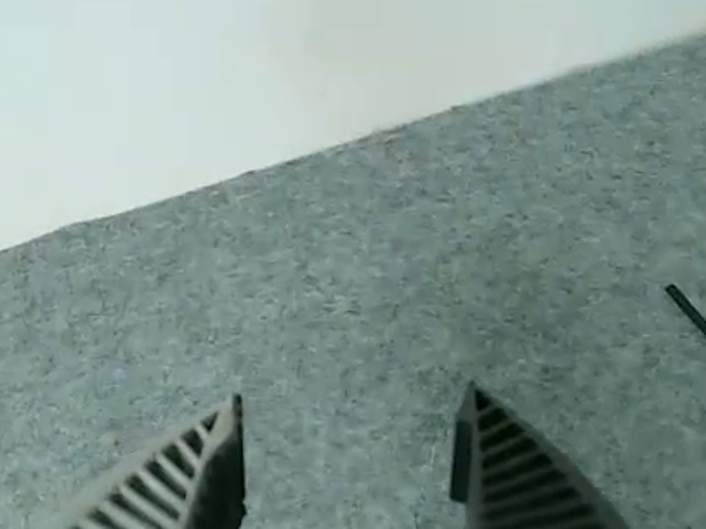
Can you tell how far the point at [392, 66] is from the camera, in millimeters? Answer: 416 millimeters
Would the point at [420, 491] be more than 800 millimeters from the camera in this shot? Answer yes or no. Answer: No
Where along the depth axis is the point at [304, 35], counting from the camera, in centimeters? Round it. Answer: 38 centimeters
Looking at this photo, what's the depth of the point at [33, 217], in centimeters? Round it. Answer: 43 centimeters
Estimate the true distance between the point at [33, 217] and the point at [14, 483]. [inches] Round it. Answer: 6 inches
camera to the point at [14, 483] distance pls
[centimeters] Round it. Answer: 37 centimeters
